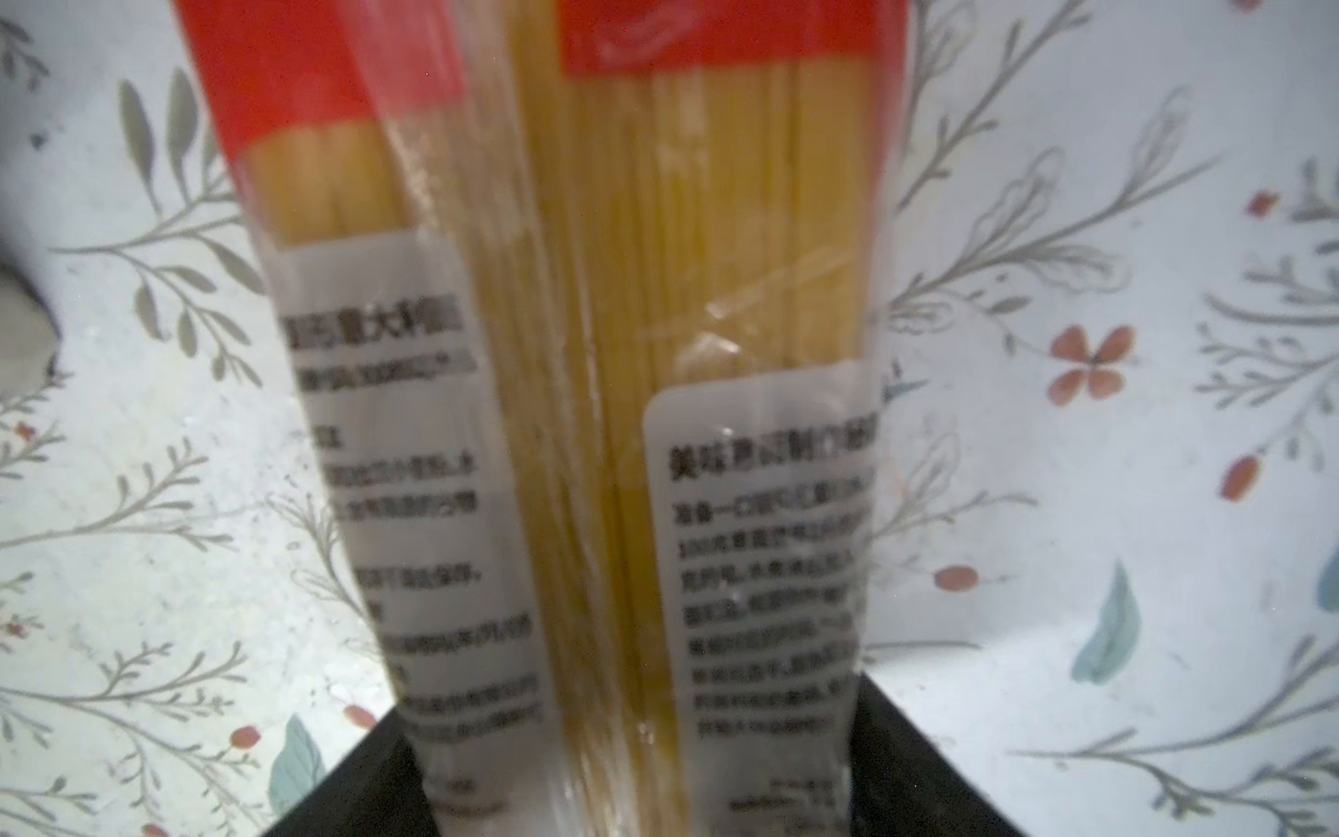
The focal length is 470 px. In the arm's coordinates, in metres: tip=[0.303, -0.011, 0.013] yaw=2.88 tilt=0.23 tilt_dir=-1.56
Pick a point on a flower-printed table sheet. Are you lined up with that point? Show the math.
Flower-printed table sheet: pixel (1104, 600)
Going straight down, the gripper lands at: (641, 656)
Gap right in the image ≈ 0.090 m
Gap up in the image ≈ 0.017 m
Image right, in the arm's axes = (cos(yaw), sin(yaw)) = (cos(2.88), sin(2.88)) = (-0.966, 0.259)
Image up, in the arm's axes = (-sin(yaw), cos(yaw)) = (-0.259, -0.966)
Move = gap right × image right + gap up × image up = 0.090 × (-0.966, 0.259) + 0.017 × (-0.259, -0.966) = (-0.091, 0.007) m
Goal = tip + move = (0.303, -0.011) + (-0.091, 0.007) = (0.212, -0.004) m
Length of the move = √((-0.091)² + 0.007²) = 0.091 m
Lined up (within 0.02 m)? 0.091 ≥ 0.02, so no
